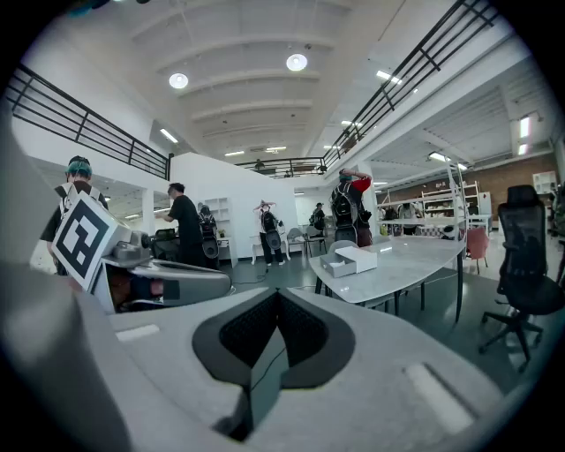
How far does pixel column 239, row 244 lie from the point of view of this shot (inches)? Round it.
144
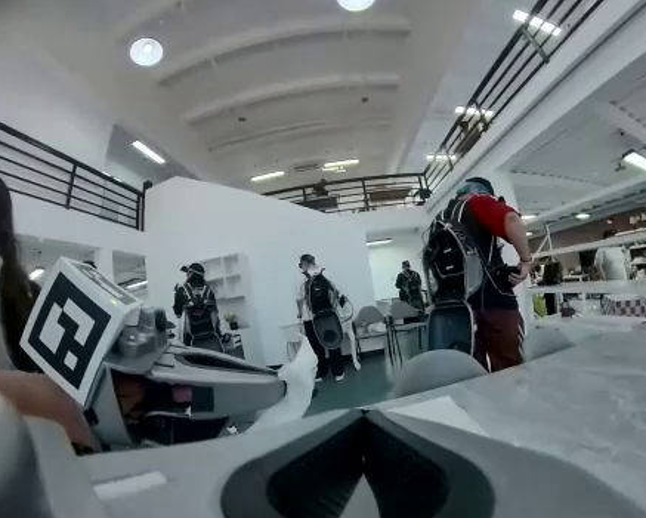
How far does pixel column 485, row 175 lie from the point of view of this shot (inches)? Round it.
101
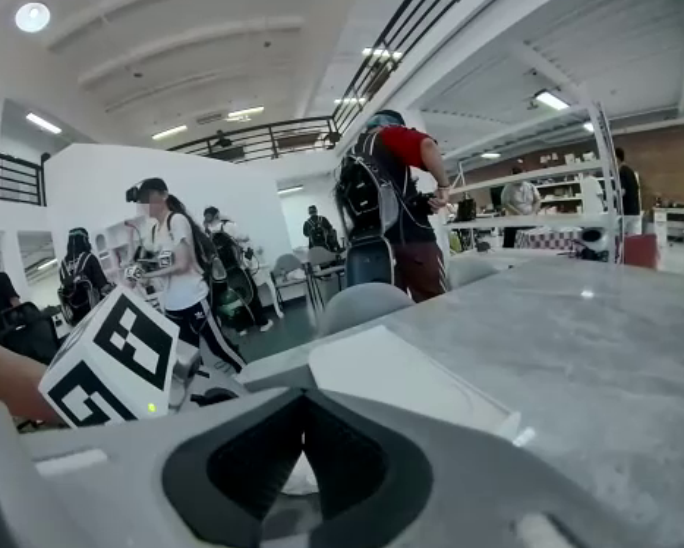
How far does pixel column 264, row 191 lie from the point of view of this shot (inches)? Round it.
117
